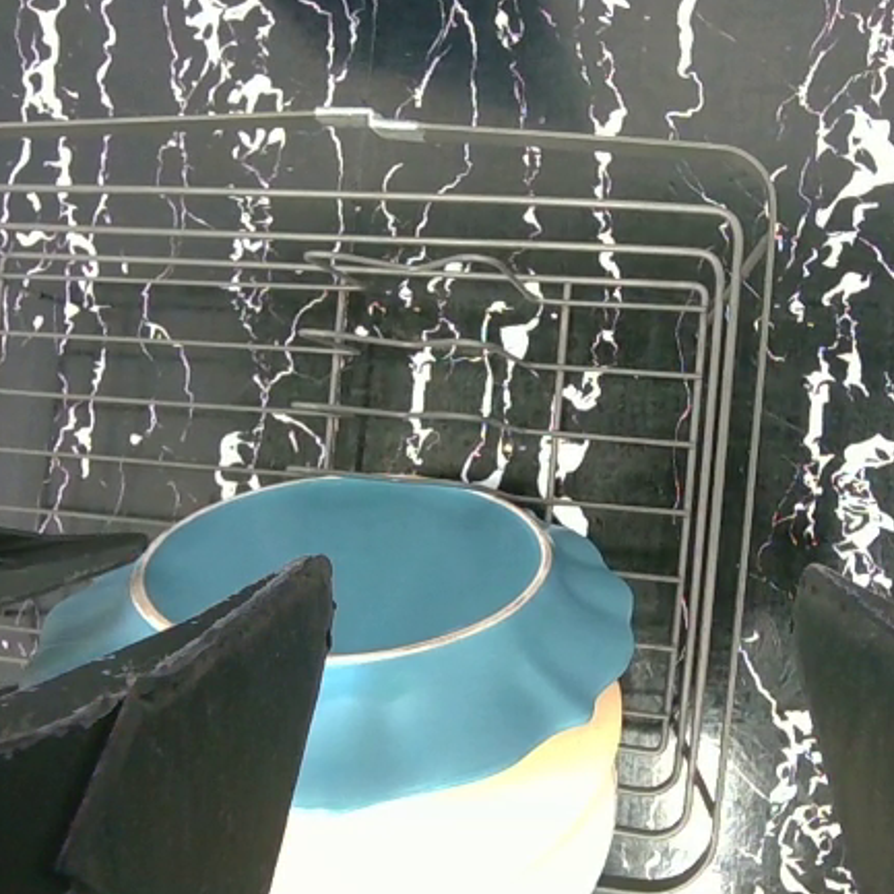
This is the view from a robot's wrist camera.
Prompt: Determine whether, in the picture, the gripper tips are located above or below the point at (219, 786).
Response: The gripper tips appear above the point at (219, 786) in the picture.

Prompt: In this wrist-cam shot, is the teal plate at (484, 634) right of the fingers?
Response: No

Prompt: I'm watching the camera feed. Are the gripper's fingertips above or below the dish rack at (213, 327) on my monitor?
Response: The gripper's fingertips appear below the dish rack at (213, 327) in the photo.

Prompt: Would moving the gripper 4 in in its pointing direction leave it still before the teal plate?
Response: No

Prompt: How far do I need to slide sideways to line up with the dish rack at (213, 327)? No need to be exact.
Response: Something like 7 in left.

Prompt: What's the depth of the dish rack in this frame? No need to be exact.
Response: About 17 in from the camera.

